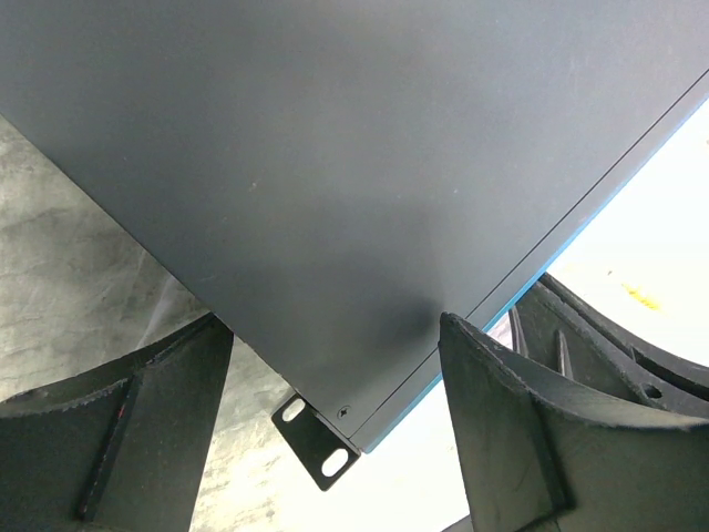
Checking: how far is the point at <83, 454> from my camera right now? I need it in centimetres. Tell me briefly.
From the viewpoint of this photo, the point at <83, 454> is 6.8 centimetres away.

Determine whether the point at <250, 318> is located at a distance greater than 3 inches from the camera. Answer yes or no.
Yes

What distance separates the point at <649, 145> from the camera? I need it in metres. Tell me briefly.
The distance between the lens and the point at <649, 145> is 0.197 metres.

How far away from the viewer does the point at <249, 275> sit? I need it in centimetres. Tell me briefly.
The distance from the camera to the point at <249, 275> is 9.8 centimetres.

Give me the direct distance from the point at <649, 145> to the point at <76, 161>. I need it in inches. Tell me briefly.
Straight-line distance, the point at <649, 145> to the point at <76, 161>: 8.8 inches.

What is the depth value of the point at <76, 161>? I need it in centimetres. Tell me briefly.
Along the camera's viewing axis, the point at <76, 161> is 6.9 centimetres out.

